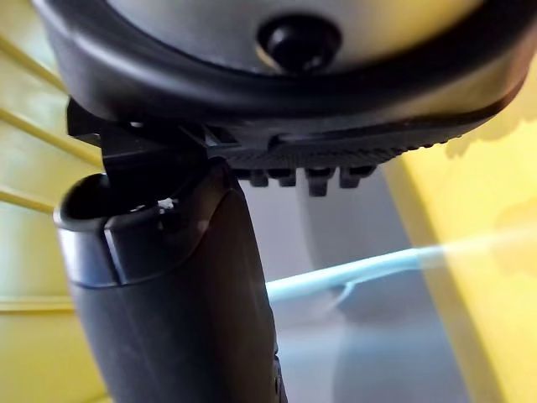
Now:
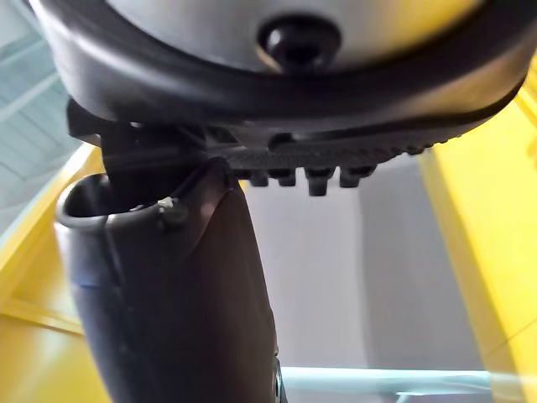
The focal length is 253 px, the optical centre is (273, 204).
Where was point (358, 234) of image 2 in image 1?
hidden
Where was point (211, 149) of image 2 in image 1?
on the gripper
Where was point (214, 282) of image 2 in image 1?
on the gripper
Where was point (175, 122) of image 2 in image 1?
on the gripper
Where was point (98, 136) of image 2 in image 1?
on the gripper
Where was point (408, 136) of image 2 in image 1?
on the gripper
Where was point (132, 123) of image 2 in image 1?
on the gripper
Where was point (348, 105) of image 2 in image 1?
on the gripper
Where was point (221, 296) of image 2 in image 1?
on the gripper
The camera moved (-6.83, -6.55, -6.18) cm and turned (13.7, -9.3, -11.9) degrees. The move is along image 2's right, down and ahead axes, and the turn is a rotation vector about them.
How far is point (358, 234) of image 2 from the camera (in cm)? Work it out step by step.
In image 1: hidden, so can't triangulate
Depth by eye ≈ 66.3 cm
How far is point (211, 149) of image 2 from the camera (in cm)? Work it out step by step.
In image 1: it moves with the camera, so can't triangulate
Depth by eye ≈ 7.9 cm
